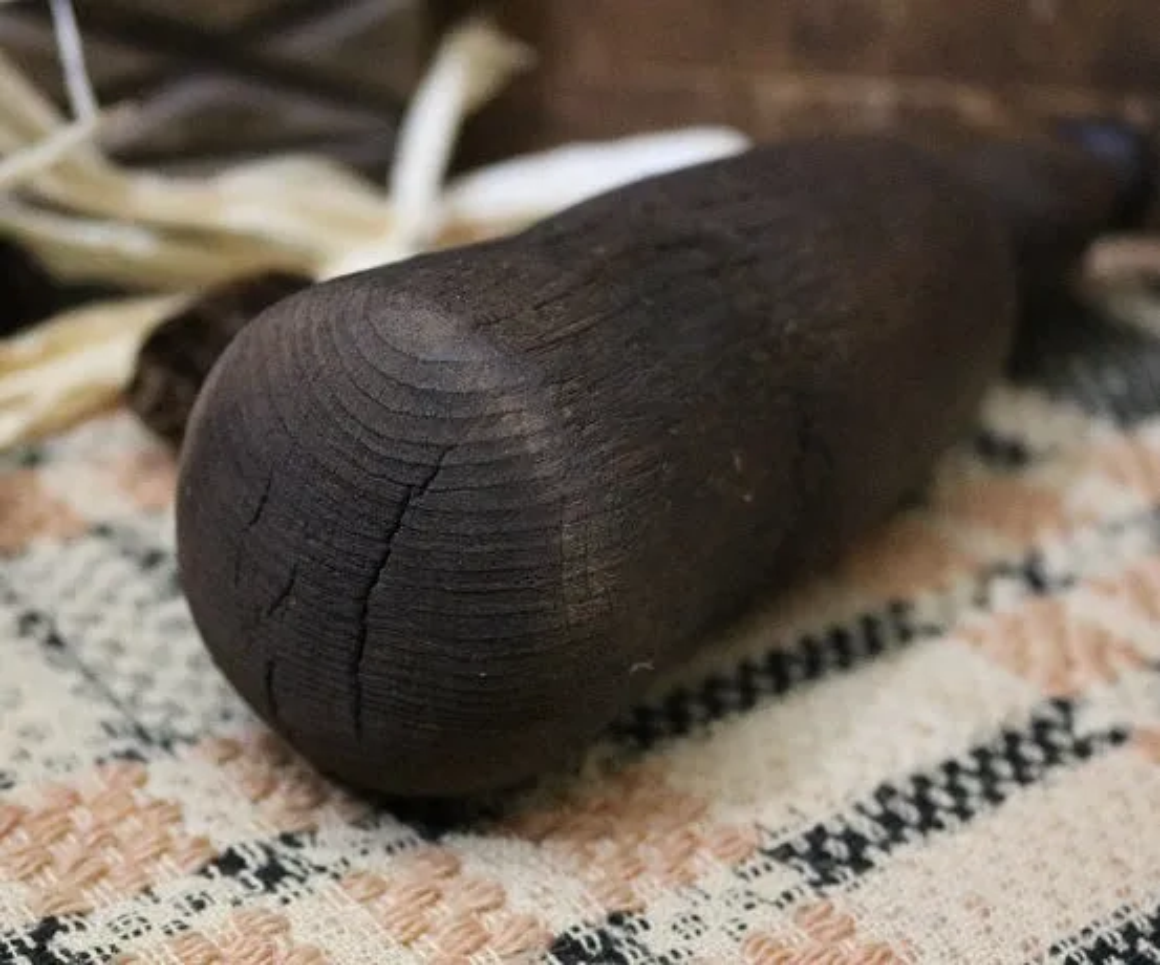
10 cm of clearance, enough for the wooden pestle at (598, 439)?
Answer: yes
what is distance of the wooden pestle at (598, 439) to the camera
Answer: 334 mm
